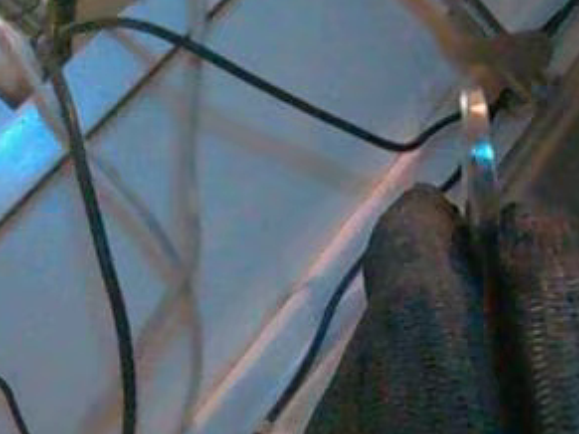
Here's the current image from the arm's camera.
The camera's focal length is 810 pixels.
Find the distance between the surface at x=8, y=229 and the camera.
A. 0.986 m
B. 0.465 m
B.
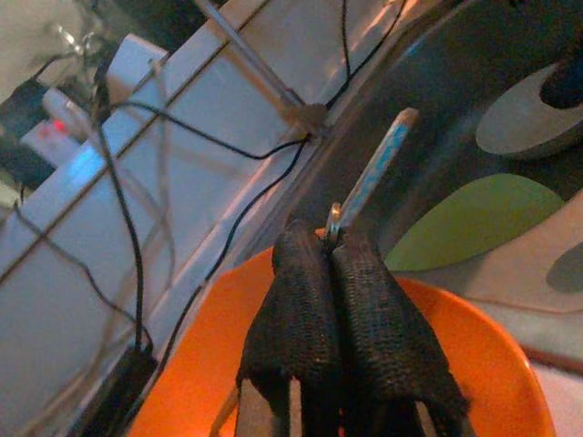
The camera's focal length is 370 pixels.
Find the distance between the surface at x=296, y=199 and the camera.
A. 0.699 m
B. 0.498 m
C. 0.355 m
B.
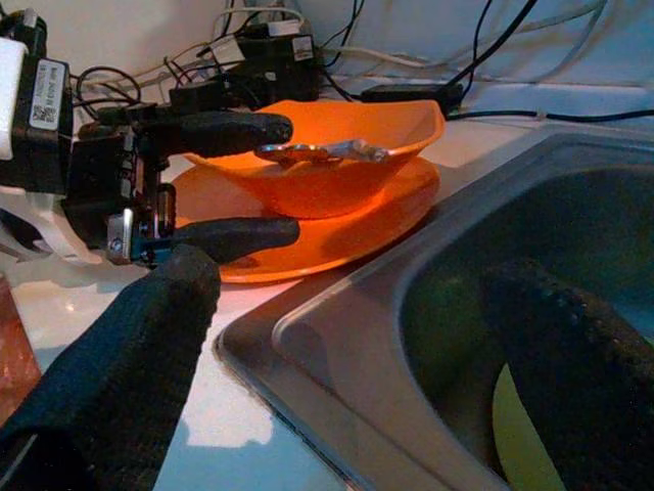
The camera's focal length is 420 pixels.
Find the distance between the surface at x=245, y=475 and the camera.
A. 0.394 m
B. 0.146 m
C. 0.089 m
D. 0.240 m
B.
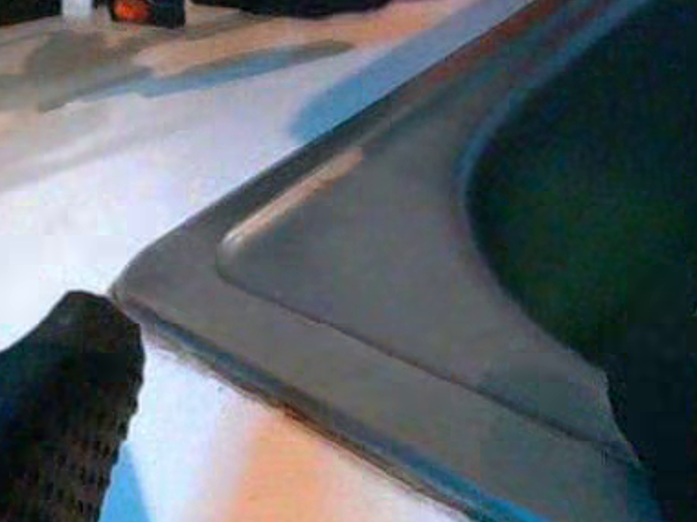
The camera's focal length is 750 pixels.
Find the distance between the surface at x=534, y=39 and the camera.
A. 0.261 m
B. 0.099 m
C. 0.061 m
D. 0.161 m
A.
